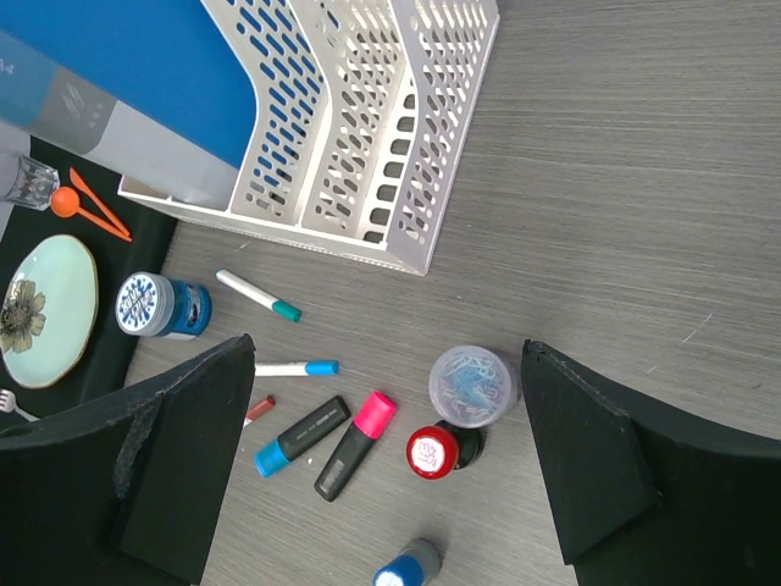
<question>Could you work out how far sideways the hand must move to line up with the pink highlighter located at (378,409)? Report lengths in cm. Just the number. Use signs: + is left.</question>
<answer>0.9</answer>
<question>How far should I advance the hand so its fingertips are level with the pink highlighter? Report lengths in cm. Just the number.</question>
<answer>10.3</answer>
